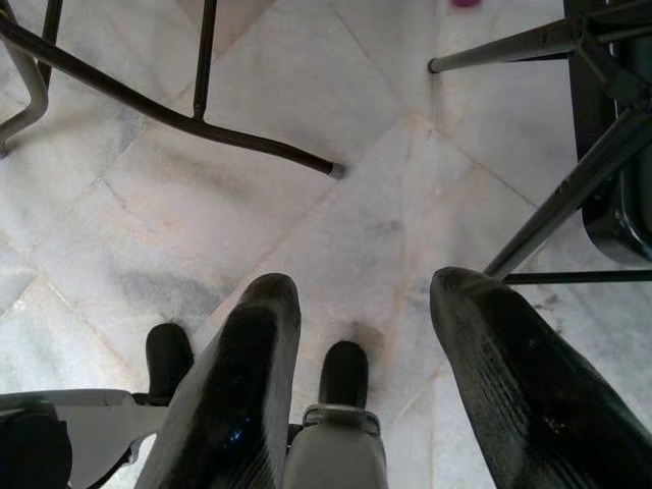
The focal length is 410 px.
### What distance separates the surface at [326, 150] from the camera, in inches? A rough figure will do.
Roughly 27 in from the viewpoint.

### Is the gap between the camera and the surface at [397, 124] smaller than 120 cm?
yep

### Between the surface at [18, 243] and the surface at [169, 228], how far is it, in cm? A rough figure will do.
Straight line: 28 cm.

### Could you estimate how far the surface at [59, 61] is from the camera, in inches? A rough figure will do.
17 in or so.

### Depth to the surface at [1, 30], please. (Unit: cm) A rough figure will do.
Looks like 39 cm.

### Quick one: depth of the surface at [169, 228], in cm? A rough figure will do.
Maybe 70 cm.

